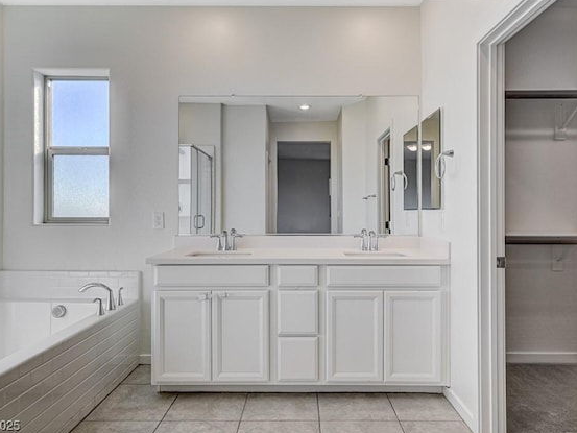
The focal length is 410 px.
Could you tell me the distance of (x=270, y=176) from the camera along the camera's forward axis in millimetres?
2926

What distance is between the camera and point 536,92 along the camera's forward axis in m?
2.32

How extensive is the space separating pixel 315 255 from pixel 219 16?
1819 mm

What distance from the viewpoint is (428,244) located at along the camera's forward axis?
2682mm

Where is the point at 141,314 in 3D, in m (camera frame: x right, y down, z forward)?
(-1.05, 0.70, 2.94)

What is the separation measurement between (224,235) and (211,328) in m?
0.74

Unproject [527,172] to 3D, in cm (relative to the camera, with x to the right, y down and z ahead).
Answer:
(160, -29, 271)

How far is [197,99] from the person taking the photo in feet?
9.58

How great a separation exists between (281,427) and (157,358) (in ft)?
2.69

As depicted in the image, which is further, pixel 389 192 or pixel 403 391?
pixel 389 192

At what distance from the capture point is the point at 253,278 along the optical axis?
2.35 m

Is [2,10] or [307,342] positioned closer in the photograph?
[307,342]

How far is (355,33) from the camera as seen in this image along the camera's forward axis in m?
2.89

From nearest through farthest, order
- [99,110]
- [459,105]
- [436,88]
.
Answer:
[459,105] < [436,88] < [99,110]

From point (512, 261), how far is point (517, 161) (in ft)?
2.32

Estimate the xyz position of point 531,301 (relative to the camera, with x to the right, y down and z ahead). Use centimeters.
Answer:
(172, 60, 286)

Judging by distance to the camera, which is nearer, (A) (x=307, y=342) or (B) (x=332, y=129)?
(A) (x=307, y=342)

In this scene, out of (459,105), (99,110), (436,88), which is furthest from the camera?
(99,110)

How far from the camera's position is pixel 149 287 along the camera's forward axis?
9.71 ft

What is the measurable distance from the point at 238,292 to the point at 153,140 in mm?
1319

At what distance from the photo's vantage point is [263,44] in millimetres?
2900

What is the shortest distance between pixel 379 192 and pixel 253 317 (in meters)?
1.27

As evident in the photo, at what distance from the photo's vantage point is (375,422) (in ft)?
6.92
